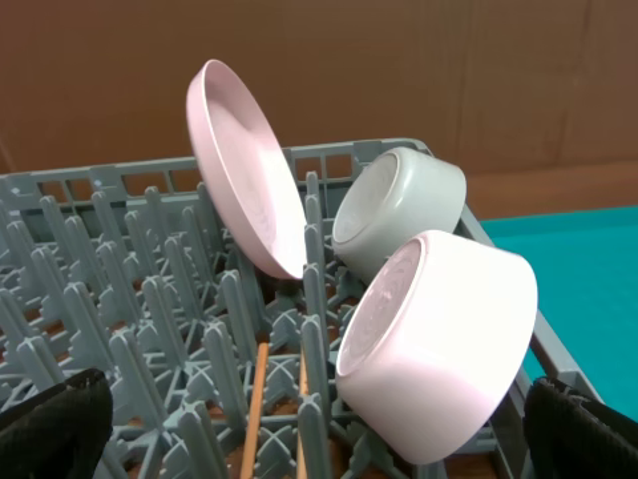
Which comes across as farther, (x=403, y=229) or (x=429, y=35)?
(x=429, y=35)

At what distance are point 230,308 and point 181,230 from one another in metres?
0.227

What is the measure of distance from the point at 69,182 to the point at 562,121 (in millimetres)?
618

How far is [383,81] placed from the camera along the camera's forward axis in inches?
21.45

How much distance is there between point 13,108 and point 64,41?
0.132 metres

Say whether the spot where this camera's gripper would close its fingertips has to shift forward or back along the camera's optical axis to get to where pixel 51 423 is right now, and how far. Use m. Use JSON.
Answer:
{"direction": "back", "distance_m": 0.021}

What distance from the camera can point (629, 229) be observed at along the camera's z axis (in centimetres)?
43.6

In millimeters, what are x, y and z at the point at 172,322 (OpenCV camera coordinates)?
(-101, 57, 297)

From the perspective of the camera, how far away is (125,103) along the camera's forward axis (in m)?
0.574

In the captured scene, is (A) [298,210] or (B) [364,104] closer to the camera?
(A) [298,210]

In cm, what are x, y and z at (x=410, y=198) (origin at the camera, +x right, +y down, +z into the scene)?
(6.1, -2.7, 29.1)

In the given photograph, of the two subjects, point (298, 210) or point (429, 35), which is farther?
point (429, 35)

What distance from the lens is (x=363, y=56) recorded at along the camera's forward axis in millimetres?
530

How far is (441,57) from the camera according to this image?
0.530 meters

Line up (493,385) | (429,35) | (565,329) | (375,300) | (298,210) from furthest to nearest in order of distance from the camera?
1. (429,35)
2. (298,210)
3. (565,329)
4. (375,300)
5. (493,385)

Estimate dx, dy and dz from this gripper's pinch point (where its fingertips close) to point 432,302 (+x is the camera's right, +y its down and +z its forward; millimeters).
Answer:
(48, -8, 83)

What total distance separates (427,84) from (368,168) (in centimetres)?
25.7

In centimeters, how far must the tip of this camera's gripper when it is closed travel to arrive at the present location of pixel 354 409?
11.6

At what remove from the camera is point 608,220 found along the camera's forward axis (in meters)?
0.443

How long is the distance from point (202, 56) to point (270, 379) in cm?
42.6

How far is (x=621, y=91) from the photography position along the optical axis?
1.817ft

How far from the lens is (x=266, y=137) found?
42.3 cm

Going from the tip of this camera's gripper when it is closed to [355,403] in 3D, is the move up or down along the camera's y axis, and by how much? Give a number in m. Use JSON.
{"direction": "down", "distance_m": 0.041}

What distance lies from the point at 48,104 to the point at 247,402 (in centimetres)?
52.6

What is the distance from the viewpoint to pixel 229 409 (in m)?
0.258

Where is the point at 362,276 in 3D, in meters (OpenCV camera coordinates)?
(0.033, 0.028, 0.328)

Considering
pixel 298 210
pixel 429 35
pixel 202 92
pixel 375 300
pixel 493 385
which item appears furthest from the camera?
pixel 429 35
